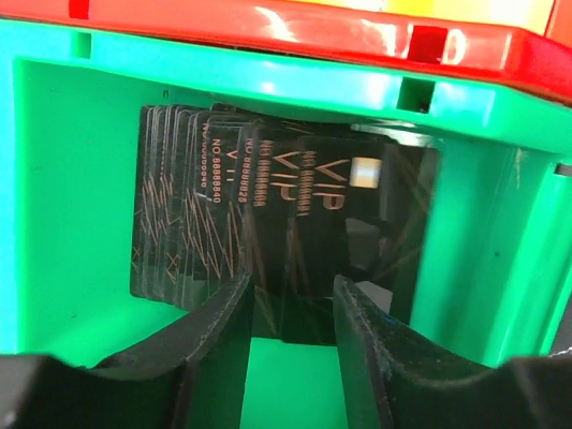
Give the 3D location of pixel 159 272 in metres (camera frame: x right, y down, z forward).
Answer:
(-0.055, 0.025, 0.182)

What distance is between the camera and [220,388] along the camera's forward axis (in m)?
0.09

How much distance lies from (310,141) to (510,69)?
8.0 cm

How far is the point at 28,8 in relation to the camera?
11.6 cm

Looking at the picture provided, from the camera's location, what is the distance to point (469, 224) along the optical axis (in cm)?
15.6

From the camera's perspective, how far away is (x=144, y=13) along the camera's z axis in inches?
4.16

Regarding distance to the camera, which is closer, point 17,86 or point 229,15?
point 229,15

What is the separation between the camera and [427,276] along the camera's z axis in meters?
0.17

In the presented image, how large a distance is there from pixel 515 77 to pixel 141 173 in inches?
5.55

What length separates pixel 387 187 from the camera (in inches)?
6.02

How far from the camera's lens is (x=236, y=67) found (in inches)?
3.94

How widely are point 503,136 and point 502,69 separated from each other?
0.01 m

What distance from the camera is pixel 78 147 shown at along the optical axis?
0.15 meters

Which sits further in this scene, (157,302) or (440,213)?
(157,302)

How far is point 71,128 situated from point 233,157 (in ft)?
0.18

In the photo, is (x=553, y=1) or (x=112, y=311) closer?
(x=553, y=1)

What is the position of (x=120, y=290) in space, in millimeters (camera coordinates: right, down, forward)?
(-71, 33, 181)
